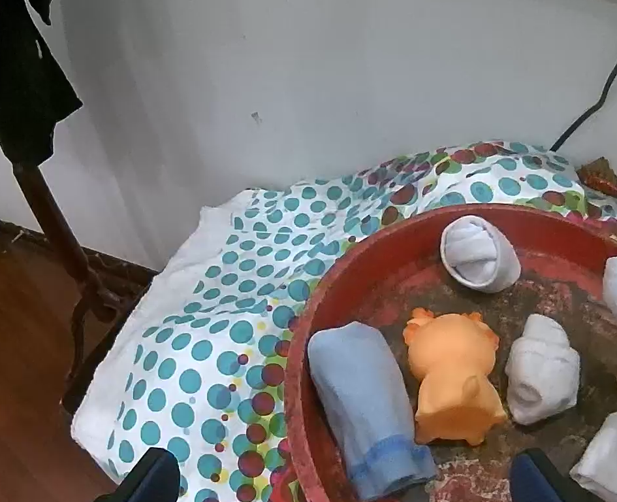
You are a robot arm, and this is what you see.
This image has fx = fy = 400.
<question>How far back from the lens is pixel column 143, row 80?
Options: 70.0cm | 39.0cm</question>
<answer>70.0cm</answer>
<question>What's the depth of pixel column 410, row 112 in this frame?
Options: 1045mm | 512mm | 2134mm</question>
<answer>512mm</answer>
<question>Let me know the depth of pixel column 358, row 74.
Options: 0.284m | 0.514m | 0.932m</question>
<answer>0.514m</answer>
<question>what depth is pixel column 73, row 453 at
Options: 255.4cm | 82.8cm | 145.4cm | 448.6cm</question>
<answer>82.8cm</answer>
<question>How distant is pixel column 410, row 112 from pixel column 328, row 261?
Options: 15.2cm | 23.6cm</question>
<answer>23.6cm</answer>
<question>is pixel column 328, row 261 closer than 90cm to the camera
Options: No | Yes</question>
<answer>Yes</answer>
